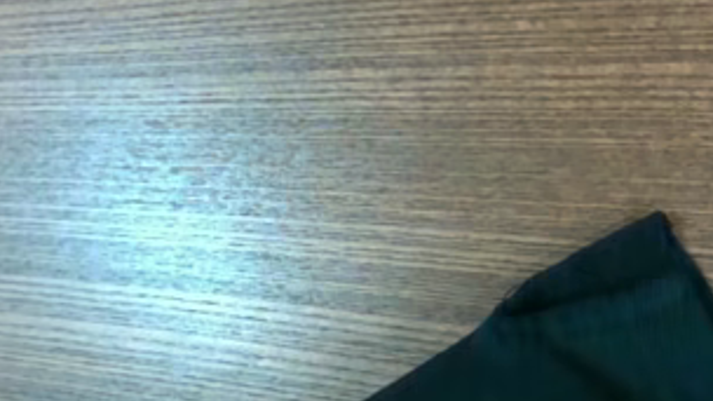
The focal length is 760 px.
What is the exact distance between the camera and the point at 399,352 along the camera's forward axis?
0.200 meters

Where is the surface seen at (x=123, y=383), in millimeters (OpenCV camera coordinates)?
(-71, 56, 233)

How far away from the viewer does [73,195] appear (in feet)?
0.810

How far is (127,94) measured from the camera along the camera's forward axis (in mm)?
242

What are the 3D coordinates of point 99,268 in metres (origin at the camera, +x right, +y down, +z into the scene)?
(-0.080, 0.022, 0.240)

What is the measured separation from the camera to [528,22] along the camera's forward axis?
0.641ft

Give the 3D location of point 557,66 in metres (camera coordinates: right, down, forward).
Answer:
(0.051, -0.033, 0.192)

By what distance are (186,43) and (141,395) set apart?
107mm

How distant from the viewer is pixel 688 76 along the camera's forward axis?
0.588 ft

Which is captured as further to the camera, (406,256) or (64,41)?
(64,41)

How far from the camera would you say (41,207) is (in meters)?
0.251

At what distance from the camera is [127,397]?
0.761 feet

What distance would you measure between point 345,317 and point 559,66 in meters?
0.086

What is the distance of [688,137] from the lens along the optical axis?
0.178 m

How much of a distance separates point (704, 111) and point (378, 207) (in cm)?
8.5

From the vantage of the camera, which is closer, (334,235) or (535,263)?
(535,263)

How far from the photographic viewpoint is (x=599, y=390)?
0.582ft

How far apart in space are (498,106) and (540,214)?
0.098 ft

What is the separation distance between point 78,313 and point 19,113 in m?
0.070

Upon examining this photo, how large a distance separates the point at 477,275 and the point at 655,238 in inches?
1.76

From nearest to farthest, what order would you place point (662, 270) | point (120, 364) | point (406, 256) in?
point (662, 270)
point (406, 256)
point (120, 364)

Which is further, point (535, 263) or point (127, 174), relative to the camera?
point (127, 174)

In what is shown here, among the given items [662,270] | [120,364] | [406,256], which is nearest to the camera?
[662,270]
